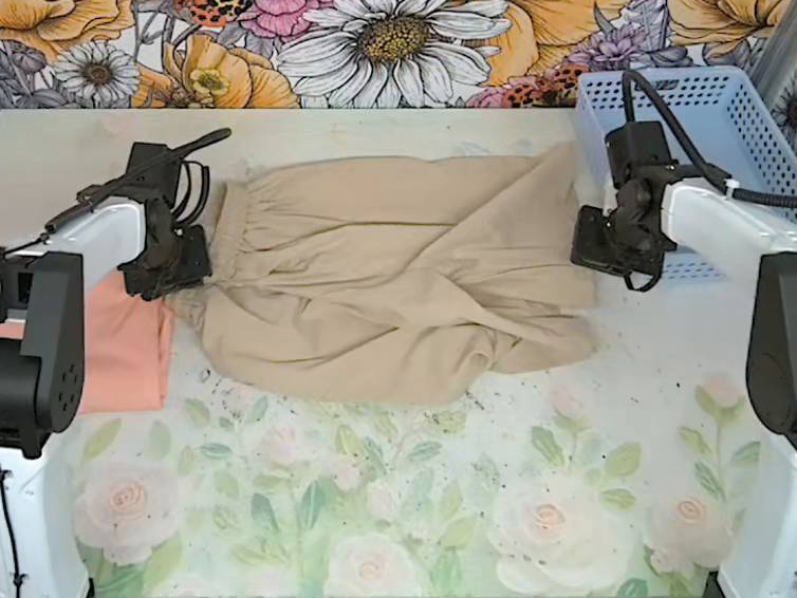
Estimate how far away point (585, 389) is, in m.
0.95
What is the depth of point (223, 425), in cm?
92.3
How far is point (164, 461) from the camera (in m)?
0.90
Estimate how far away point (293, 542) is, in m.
0.84
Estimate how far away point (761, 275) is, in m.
0.57
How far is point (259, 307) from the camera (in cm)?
97.5
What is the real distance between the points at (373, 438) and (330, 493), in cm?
7.8
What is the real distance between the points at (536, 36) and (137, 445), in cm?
77.4
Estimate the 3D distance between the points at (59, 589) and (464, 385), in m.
0.49
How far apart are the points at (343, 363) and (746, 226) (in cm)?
47.9
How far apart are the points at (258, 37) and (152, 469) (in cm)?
61.1
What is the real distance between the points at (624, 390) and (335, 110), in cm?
58.8
